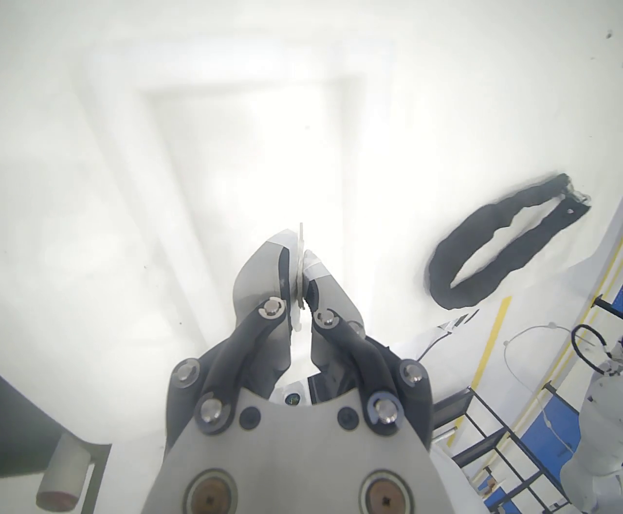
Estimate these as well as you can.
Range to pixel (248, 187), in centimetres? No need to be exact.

18 centimetres

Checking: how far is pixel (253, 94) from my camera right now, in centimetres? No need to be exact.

16 centimetres

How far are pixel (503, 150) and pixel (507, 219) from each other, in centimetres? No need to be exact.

8 centimetres

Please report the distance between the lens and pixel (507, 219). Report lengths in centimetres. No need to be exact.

27 centimetres

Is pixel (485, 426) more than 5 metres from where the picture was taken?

no

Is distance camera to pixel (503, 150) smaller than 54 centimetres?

yes

